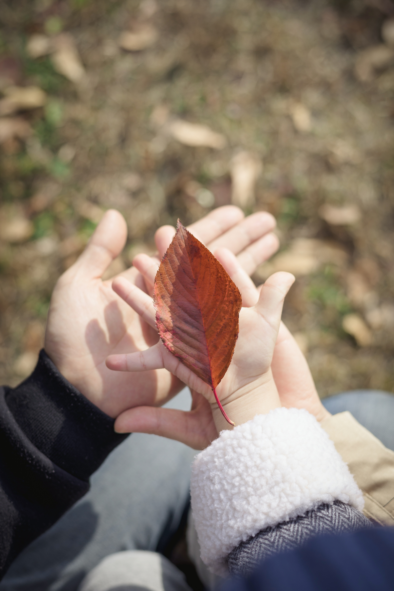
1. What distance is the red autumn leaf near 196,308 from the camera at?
28.4 cm
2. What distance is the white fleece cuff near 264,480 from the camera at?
27.4 cm
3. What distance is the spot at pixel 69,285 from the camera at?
36.5 cm
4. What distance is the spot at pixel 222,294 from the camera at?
27.9 cm
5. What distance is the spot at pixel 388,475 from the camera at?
30.7 cm
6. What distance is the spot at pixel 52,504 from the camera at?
33.9 cm
